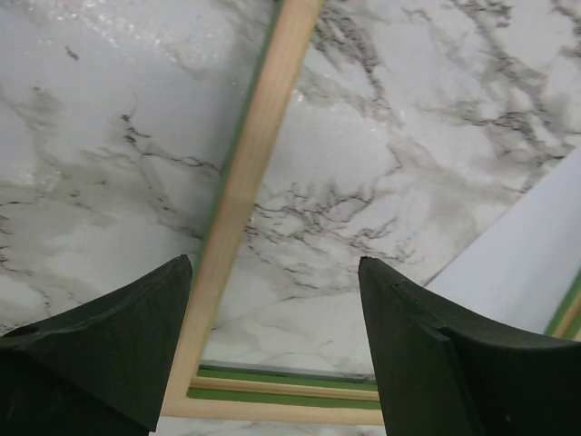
Work out how far the spot at (207,77) is from the camera's viewpoint.
0.18 m
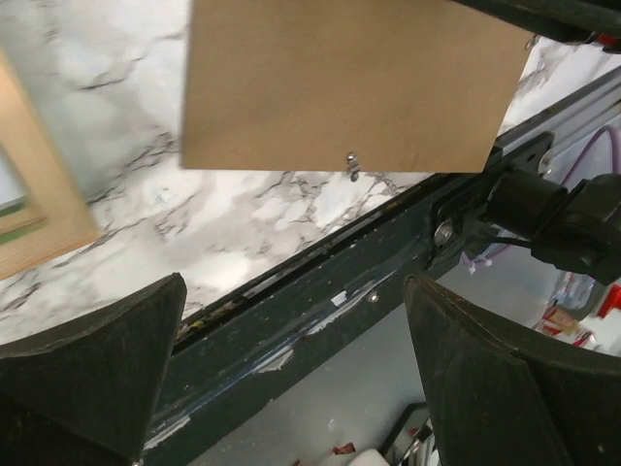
Work out how far the spot at (18,161) is from the camera's viewpoint.
0.14 m
